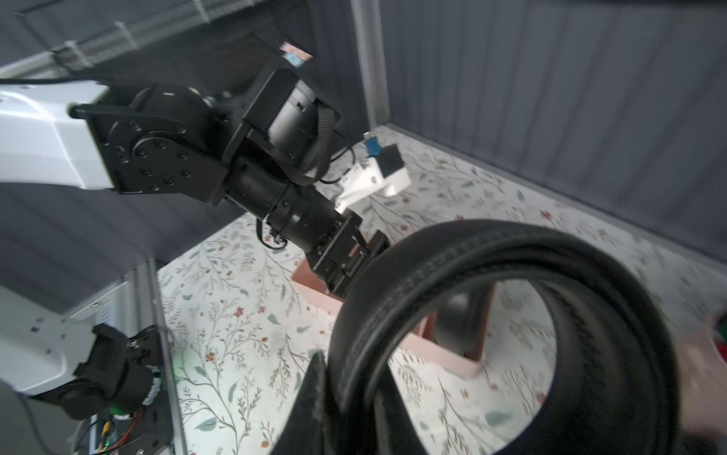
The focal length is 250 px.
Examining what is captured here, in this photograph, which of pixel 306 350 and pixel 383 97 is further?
pixel 383 97

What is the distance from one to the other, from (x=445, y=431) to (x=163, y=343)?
474mm

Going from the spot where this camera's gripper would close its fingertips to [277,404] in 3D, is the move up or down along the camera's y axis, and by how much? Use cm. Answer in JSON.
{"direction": "down", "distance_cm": 19.2}

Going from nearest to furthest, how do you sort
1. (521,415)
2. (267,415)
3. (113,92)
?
(113,92) → (521,415) → (267,415)

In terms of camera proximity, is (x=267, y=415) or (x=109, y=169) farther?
(x=267, y=415)

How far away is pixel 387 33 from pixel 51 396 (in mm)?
842

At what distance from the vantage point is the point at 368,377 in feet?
0.216

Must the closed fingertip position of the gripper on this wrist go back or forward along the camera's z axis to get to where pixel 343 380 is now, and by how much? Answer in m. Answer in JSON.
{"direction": "back", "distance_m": 0.030}

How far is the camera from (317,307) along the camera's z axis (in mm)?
450

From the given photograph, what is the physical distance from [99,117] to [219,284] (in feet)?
1.388

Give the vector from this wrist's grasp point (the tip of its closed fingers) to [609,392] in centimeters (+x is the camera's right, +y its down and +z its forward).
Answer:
(9.6, 0.9, 0.1)

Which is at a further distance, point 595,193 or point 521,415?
point 595,193

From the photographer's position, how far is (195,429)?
365 millimetres

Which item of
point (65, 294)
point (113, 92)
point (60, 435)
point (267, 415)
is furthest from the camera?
point (65, 294)

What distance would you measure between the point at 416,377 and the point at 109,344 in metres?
0.416

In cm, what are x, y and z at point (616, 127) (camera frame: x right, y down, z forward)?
(41.7, -14.0, 40.1)

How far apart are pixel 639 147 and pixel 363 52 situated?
23.33 inches

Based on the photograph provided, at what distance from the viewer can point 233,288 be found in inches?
20.21

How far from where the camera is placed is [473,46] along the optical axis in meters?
0.498

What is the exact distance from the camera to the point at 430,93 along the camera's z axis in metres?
0.637

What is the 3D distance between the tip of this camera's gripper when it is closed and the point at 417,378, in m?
0.310

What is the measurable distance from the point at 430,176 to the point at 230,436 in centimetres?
57.6

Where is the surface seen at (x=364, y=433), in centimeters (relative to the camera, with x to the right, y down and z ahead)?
(0.3, 5.0, 6.4)

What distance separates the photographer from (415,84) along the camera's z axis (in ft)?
2.164

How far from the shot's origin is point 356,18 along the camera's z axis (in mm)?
633

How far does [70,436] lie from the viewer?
392 mm

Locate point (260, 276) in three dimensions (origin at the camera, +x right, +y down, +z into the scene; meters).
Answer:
(-0.187, 0.102, 0.518)
